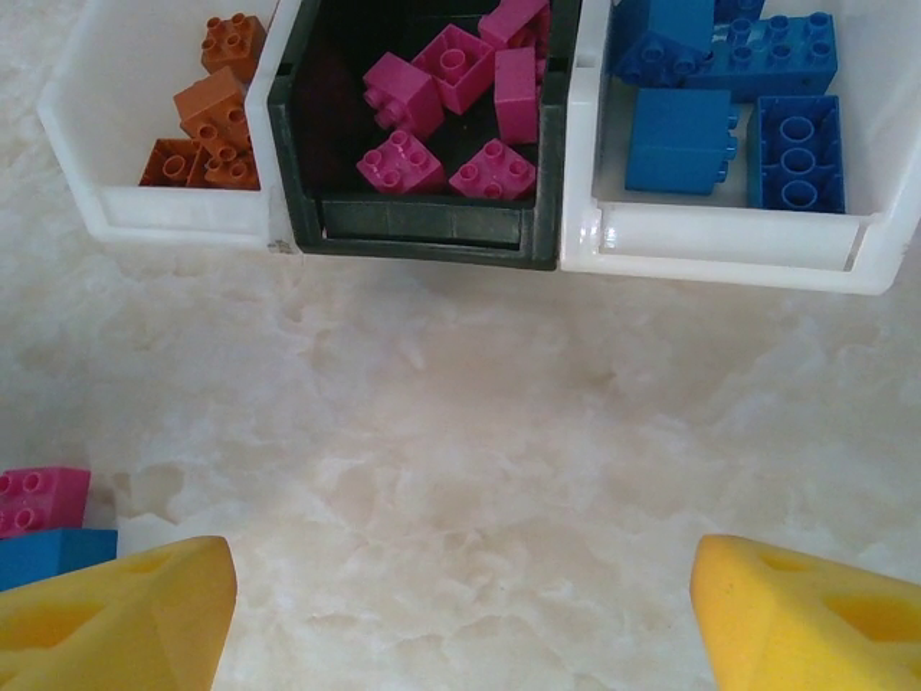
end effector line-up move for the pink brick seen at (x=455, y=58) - 0.1 inches left; 3.2 inches up
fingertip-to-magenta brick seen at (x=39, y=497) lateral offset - 7.7 inches left
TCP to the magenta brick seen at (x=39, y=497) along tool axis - 5.4 inches
